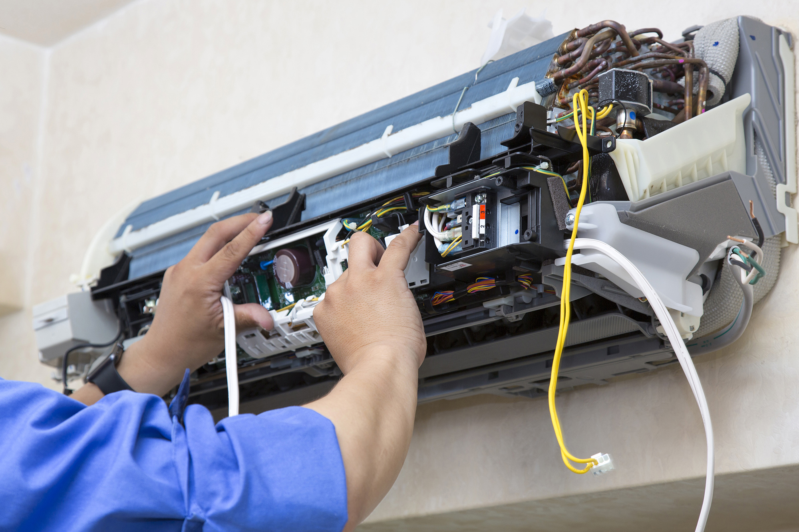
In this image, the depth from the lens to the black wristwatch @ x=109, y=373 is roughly 123.4 centimeters.
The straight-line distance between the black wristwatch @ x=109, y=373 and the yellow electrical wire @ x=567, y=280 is 56.0 centimeters.
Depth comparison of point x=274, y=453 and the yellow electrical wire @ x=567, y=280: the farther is the yellow electrical wire @ x=567, y=280.
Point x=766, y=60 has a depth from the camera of 108.4 centimeters.
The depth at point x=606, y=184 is 95.1 centimeters.
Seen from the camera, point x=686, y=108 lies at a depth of 102.8 centimeters.
